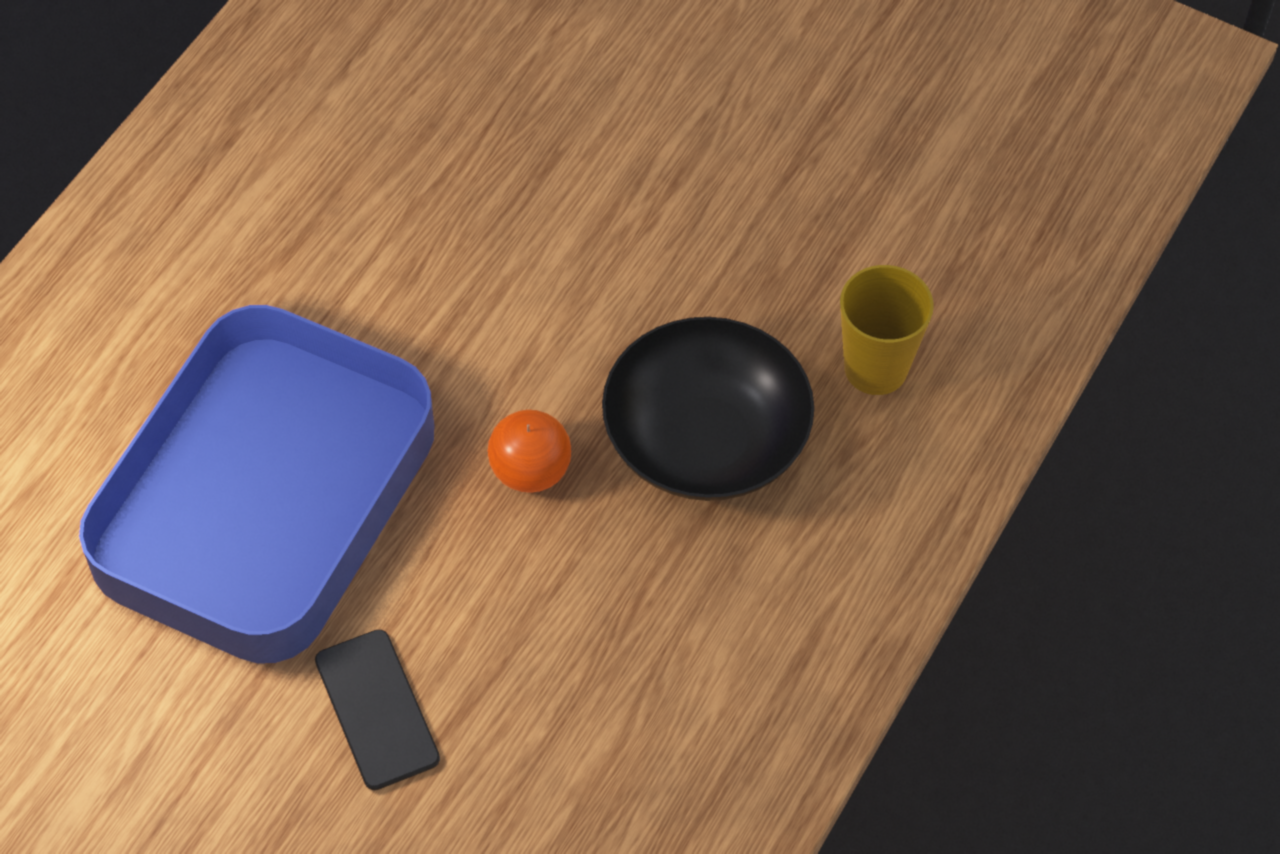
> Distance of the bin at (259,483) relative to the bowl at (708,408), in metres? Tell me briefly.
~0.43 meters
> I'm checking: the bin at (259,483) further than 3 meters from the camera? (yes/no)
No
> Measure the straight-line distance from the phone at (377,709) to the cup at (888,317). (in metres) Tell me briefly.
Roughly 0.62 meters in a straight line.
> please estimate depth for the bowl at (708,408)
(in metres) Tell me briefly.
2.40 meters.
> How far away from the viewer does point (1251,728) sit, in metres? Tell me briefly.
About 3.00 meters from the camera.
> Range to the cup at (888,317), in metres? Answer in a sentence.
It's roughly 2.41 meters from the lens.
> Identify whichever of point (663,40) and the phone at (377,709) lies farther from the camera. Tell me briefly.
Probably point (663,40).
